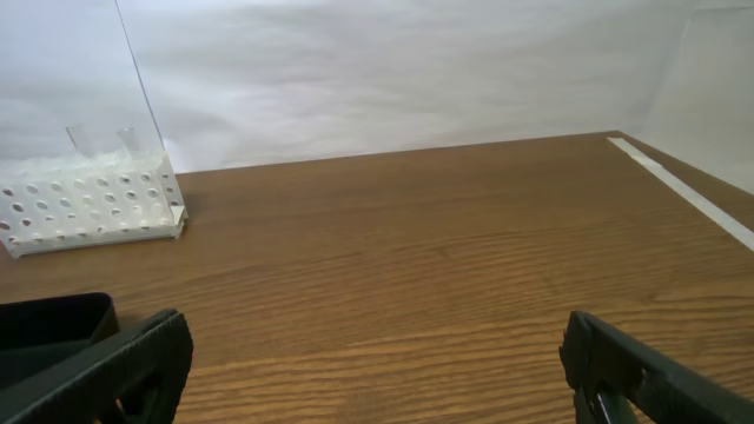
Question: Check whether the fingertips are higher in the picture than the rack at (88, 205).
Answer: no

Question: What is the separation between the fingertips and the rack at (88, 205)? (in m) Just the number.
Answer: 0.449

